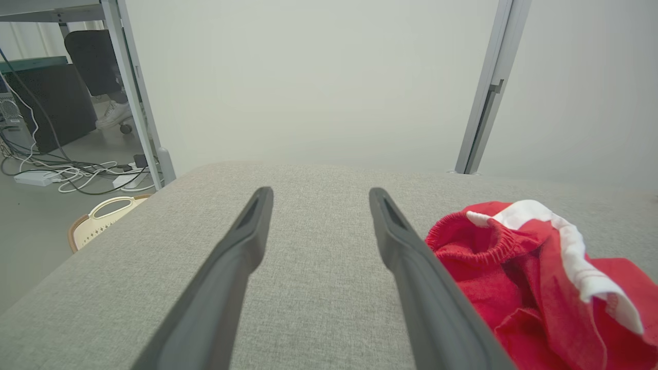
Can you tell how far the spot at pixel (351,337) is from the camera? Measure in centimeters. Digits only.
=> 19.4
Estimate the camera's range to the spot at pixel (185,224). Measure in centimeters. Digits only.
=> 31.5
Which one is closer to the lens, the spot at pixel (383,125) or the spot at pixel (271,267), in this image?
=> spot at pixel (271,267)
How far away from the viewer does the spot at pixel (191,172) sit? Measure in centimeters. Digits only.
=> 48.8
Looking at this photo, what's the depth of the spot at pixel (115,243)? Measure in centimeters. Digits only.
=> 29.2
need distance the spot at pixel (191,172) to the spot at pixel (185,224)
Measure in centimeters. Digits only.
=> 20.6
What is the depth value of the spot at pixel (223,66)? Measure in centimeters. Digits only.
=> 71.0
